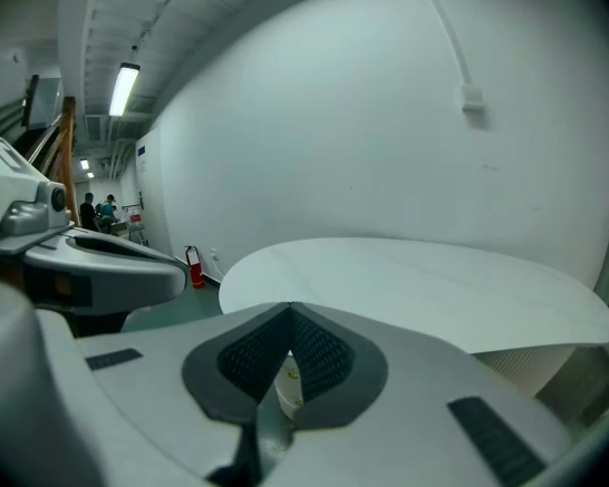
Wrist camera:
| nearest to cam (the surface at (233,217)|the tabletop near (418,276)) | The tabletop near (418,276) |
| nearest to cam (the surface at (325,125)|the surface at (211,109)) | The surface at (325,125) |
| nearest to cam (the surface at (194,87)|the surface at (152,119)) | The surface at (194,87) |
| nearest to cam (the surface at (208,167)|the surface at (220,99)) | The surface at (220,99) |
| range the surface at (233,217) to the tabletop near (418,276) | 115.8 cm |
